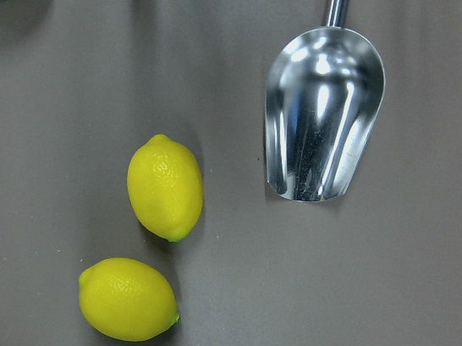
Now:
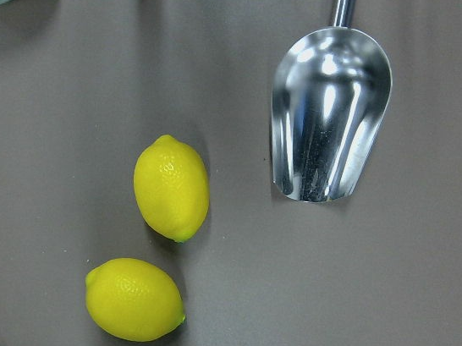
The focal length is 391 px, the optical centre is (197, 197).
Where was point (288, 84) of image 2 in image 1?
[282, 83]
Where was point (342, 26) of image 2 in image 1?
[335, 26]
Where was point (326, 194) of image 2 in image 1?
[319, 194]
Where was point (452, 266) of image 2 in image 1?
[444, 266]
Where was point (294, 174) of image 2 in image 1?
[288, 174]
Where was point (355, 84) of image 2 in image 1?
[349, 84]
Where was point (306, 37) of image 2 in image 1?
[300, 37]
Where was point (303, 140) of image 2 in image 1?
[296, 140]
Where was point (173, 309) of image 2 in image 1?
[167, 308]
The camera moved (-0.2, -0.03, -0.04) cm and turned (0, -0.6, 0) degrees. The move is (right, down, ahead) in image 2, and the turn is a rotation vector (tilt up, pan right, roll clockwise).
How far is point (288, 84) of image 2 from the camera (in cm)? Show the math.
In image 1: (282, 83)
Lens distortion: small
Corrected for the turn = (282, 83) rotated by (0, 0.6, 0) degrees = (286, 83)
Parallax in x = 286 − 288 = -2 px, too small to triangulate
Estimated depth ≈ 33.7 cm
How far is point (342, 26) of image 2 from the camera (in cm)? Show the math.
In image 1: (335, 26)
Lens distortion: small
Corrected for the turn = (335, 26) rotated by (0, 0.6, 0) degrees = (340, 25)
Parallax in x = 340 − 342 = -2 px, too small to triangulate
Estimated depth ≈ 32.1 cm
